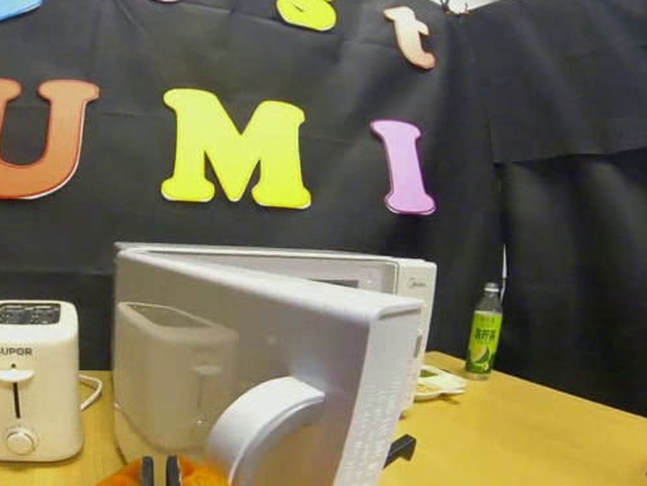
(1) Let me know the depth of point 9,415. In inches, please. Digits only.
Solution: 10.3
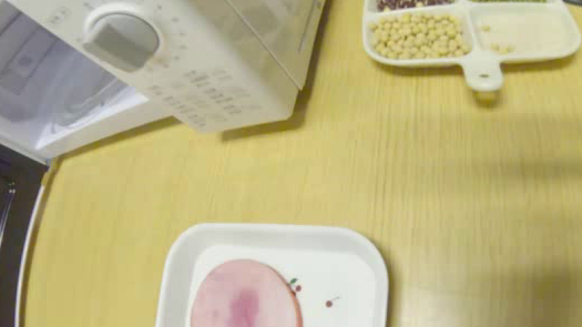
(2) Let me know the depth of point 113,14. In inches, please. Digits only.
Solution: 5.3
